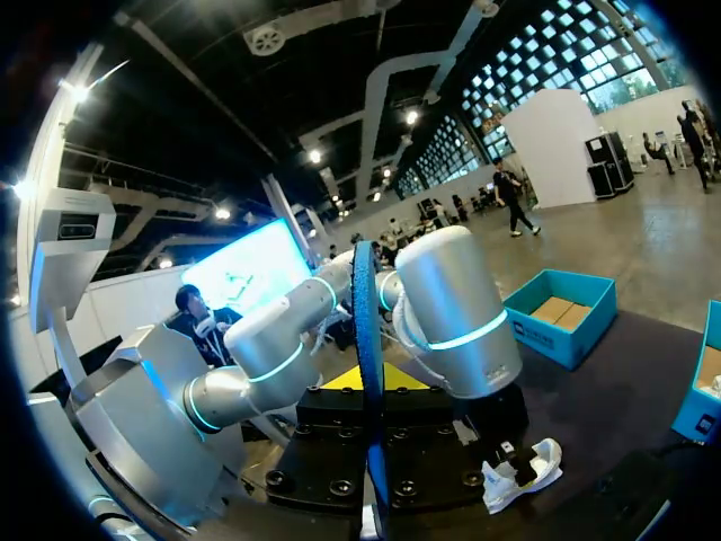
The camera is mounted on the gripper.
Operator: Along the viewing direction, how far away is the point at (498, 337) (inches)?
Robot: 8 in
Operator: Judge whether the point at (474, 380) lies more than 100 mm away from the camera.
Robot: Yes
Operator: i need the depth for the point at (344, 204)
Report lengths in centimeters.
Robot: 692 cm
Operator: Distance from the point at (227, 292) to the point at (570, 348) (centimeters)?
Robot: 208 cm
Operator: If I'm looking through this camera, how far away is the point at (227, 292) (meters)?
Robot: 1.62 m
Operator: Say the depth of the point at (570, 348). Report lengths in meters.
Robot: 0.46 m
